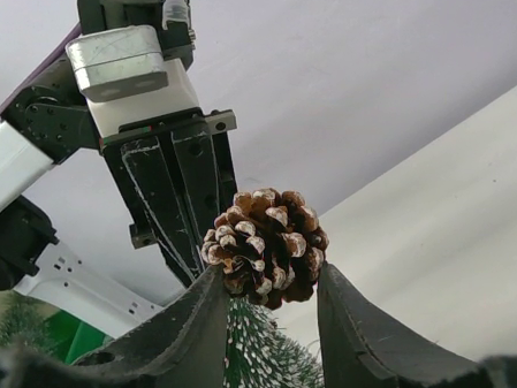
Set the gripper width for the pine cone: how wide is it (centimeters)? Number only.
3.7
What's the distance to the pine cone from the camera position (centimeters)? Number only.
14.7
